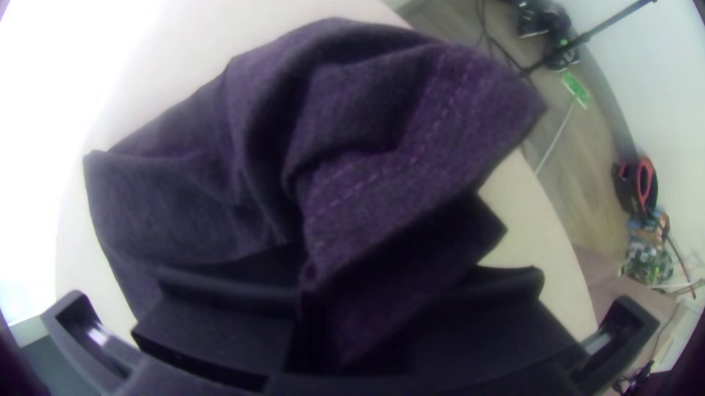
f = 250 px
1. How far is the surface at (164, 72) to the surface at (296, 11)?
About 13.2 centimetres
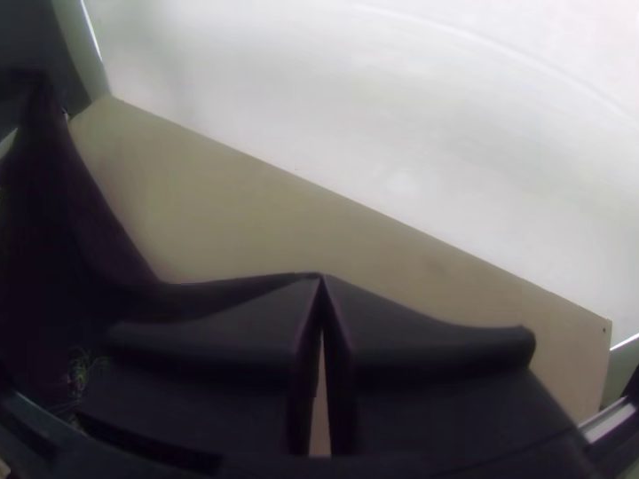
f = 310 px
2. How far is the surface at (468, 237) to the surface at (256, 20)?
About 51.4 centimetres
